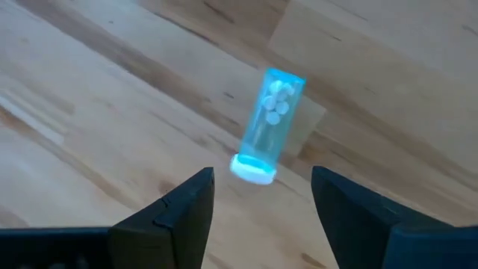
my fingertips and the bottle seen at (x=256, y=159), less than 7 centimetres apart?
Yes.

